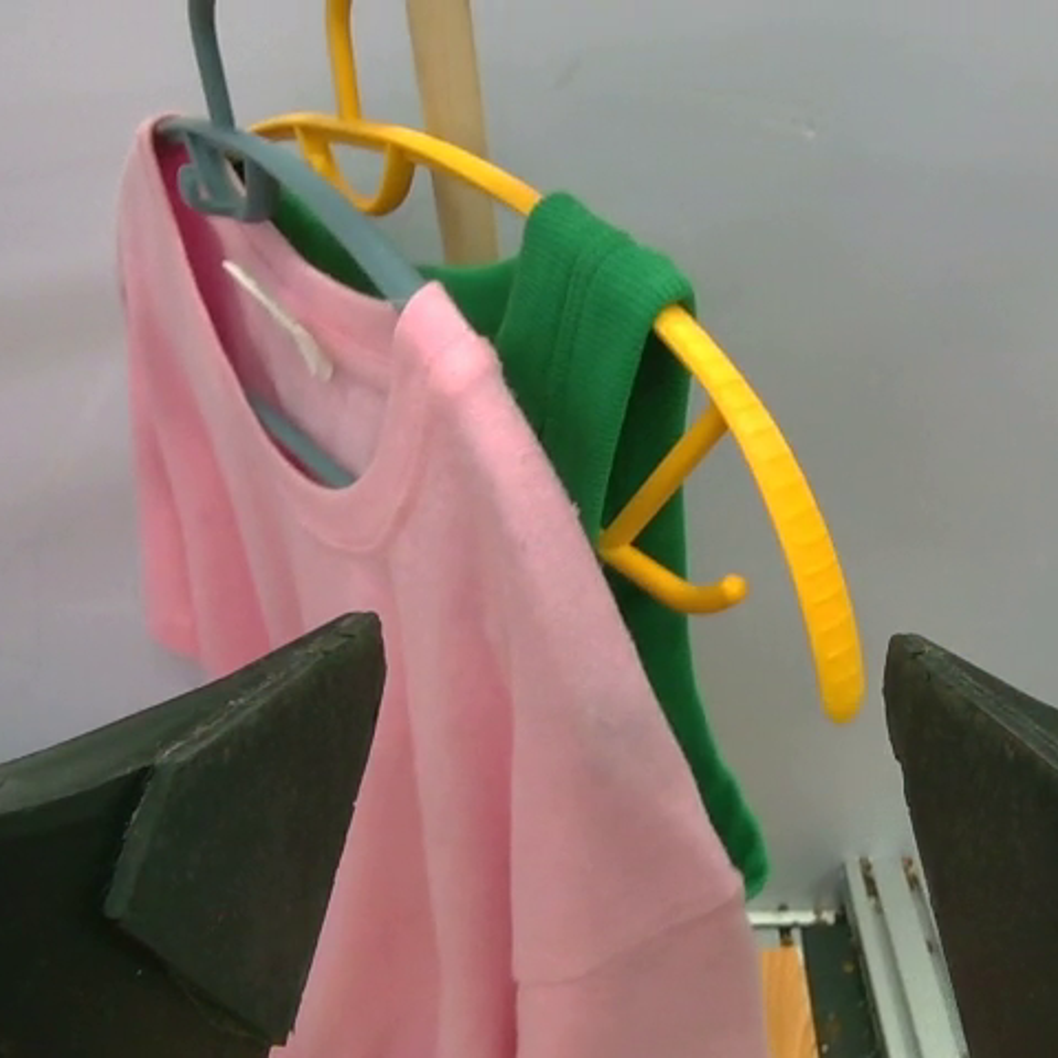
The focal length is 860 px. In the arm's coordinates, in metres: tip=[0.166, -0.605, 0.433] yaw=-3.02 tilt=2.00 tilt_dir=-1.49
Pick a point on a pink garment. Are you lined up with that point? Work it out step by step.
Pink garment: pixel (541, 891)
Spot straight below the gripper: (658, 960)
Offset right in the picture ~ -0.025 m
Offset up in the picture ~ 0.011 m
Picture right, in the arm's axes = (cos(yaw), sin(yaw)) = (cos(-3.02), sin(-3.02)) = (-0.993, -0.121)
Picture up, in the arm's axes = (-sin(yaw), cos(yaw)) = (0.121, -0.993)
Move = offset right * picture right + offset up * picture up = -0.025 * (-0.993, -0.121) + 0.011 * (0.121, -0.993) = (0.026, -0.008) m
Target = tip + move = (0.166, -0.605) + (0.026, -0.008) = (0.192, -0.613) m
Length of the move = sqrt(0.026**2 + (-0.008)**2) = 0.027 m
Lined up (within 0.02 m)? 0.027 >= 0.02, so no
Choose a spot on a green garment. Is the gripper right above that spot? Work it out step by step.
Green garment: pixel (565, 309)
Spot straight below the gripper: (658, 960)
Offset right in the picture ~ -0.012 m
Offset up in the picture ~ 0.068 m
Picture right, in the arm's axes = (cos(yaw), sin(yaw)) = (cos(-3.02), sin(-3.02)) = (-0.993, -0.121)
Picture up, in the arm's axes = (-sin(yaw), cos(yaw)) = (0.121, -0.993)
Move = offset right * picture right + offset up * picture up = -0.012 * (-0.993, -0.121) + 0.068 * (0.121, -0.993) = (0.020, -0.066) m
Target = tip + move = (0.166, -0.605) + (0.020, -0.066) = (0.186, -0.671) m
Length of the move = sqrt(0.020**2 + (-0.066)**2) = 0.069 m
Lined up (within 0.02 m)? 0.069 >= 0.02, so no
